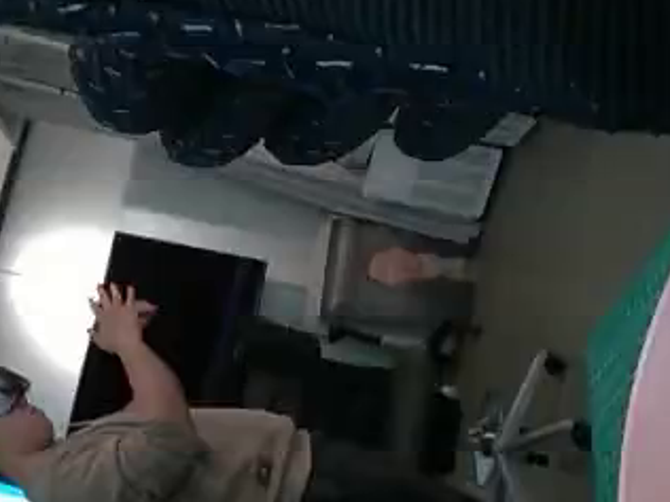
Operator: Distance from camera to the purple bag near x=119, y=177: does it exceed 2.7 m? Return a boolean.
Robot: I can't see the purple bag here.
Operator: Camera-wise, the person near x=151, y=471 or point x=100, y=202, which is closer?
Robot: the person near x=151, y=471
